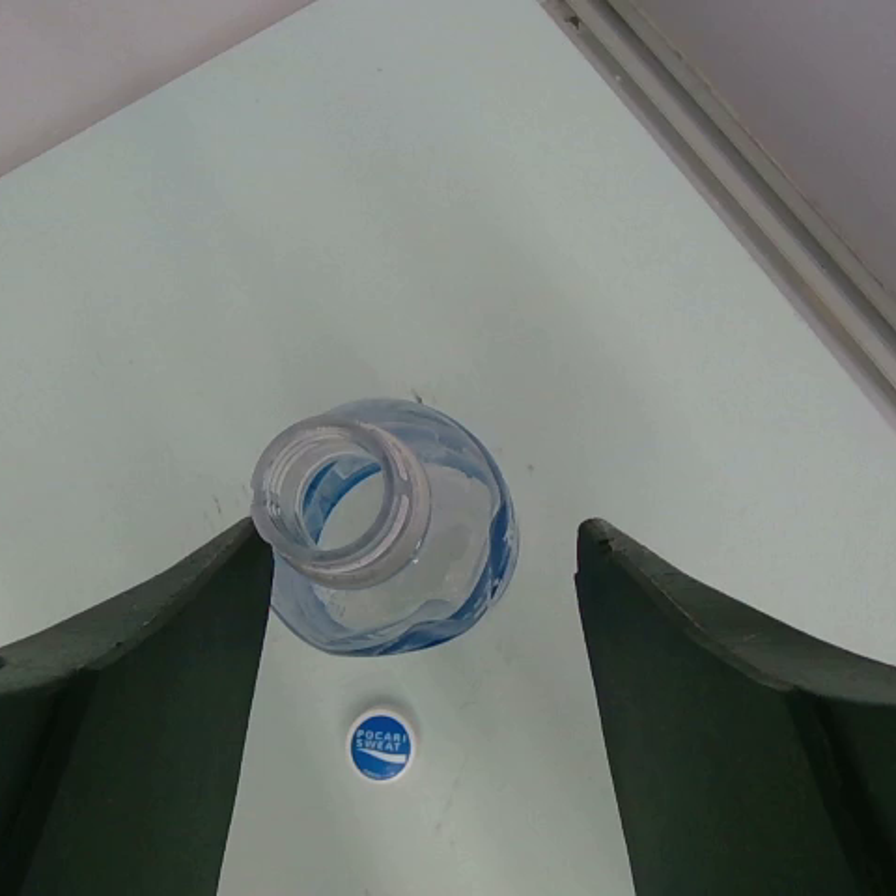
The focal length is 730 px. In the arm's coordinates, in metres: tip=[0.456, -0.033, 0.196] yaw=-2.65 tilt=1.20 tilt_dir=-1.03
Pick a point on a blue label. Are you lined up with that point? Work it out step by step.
Blue label: pixel (379, 745)
Spot straight below the gripper: (422, 535)
Gap right in the picture: about -0.039 m
Gap up in the picture: about -0.053 m
Picture right, in the arm's axes = (cos(yaw), sin(yaw)) = (cos(-2.65), sin(-2.65)) = (-0.882, -0.472)
Picture up, in the arm's axes = (-sin(yaw), cos(yaw)) = (0.472, -0.882)
Move = gap right * picture right + gap up * picture up = -0.039 * (-0.882, -0.472) + (-0.053) * (0.472, -0.882) = (0.009, 0.065) m
New position = tip + move = (0.456, -0.033) + (0.009, 0.065) = (0.465, 0.032) m
Distance to move = sqrt(0.009^2 + 0.065^2) = 0.066 m
Lined up (within 0.02 m)? 0.066 >= 0.02, so no
